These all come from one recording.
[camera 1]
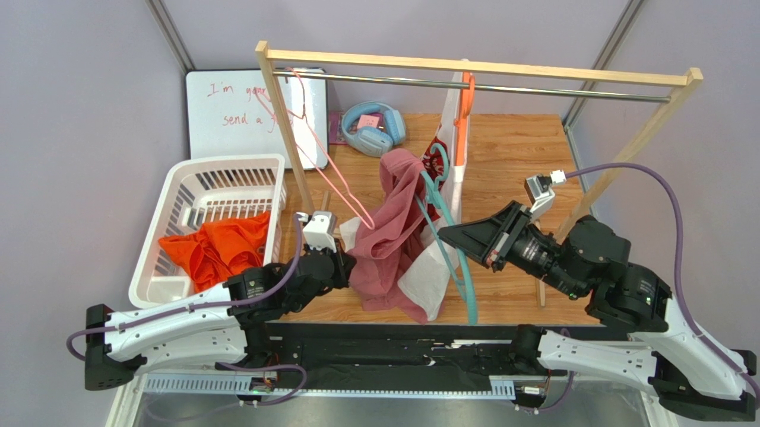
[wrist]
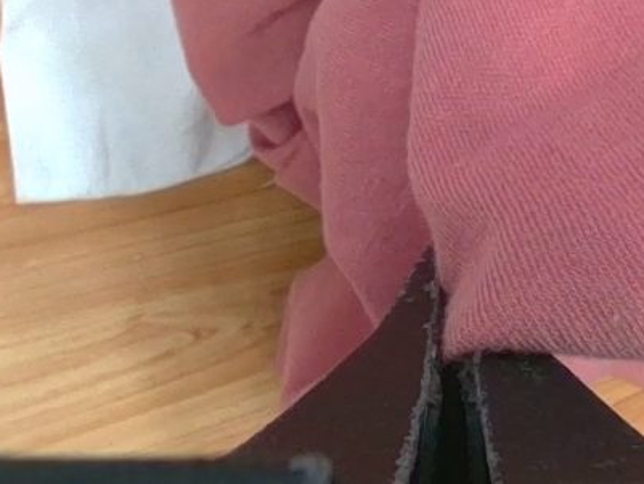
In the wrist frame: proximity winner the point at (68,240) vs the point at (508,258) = the point at (508,258)
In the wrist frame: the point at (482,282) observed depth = 12 cm
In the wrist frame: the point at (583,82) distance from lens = 12 cm
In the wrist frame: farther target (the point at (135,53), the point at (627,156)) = the point at (135,53)
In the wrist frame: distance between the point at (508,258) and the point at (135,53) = 20 cm
